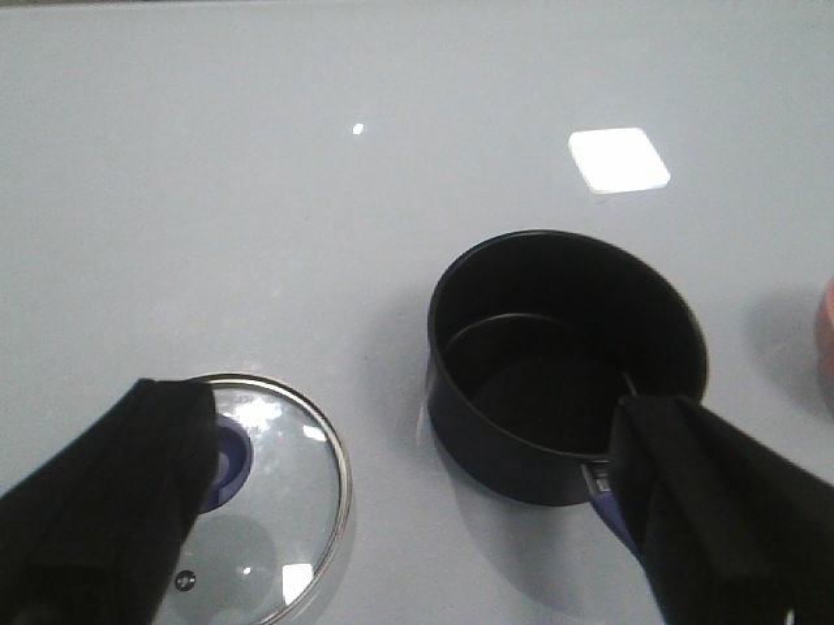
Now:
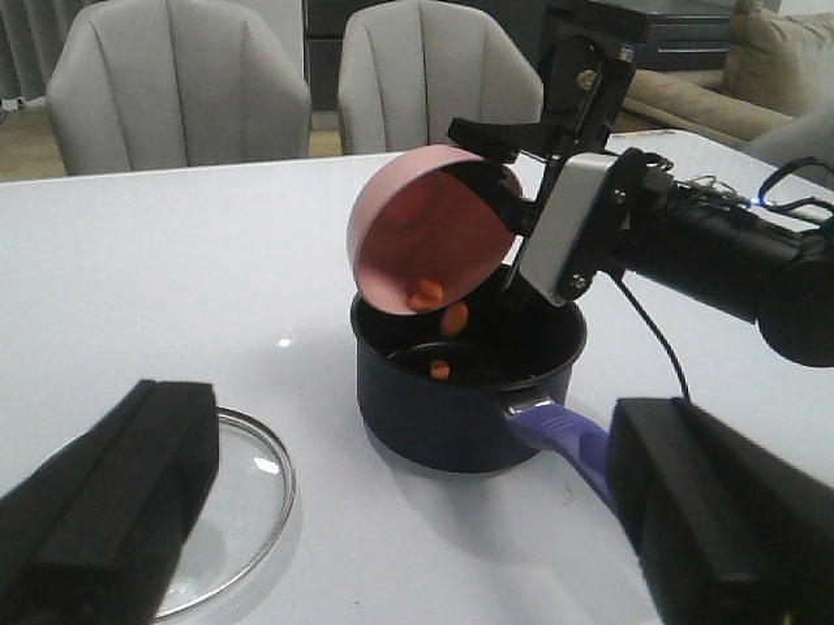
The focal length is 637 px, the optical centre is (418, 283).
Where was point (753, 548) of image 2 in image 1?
on the gripper
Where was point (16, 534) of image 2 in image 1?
on the gripper
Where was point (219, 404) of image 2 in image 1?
[276, 367]
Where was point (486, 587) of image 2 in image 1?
out of view
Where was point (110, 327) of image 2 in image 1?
[164, 245]
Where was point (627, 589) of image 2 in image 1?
out of view
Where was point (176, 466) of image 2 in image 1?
on the gripper
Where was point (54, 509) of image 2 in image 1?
on the gripper
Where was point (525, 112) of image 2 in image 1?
out of view
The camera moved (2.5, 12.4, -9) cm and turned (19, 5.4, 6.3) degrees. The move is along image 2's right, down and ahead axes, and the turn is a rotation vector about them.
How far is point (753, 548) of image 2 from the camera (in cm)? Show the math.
Match in image 1: it moves with the camera, so can't triangulate
Estimated depth ≈ 7.4 cm
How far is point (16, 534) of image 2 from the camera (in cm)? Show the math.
Match in image 1: it moves with the camera, so can't triangulate
Estimated depth ≈ 7.0 cm
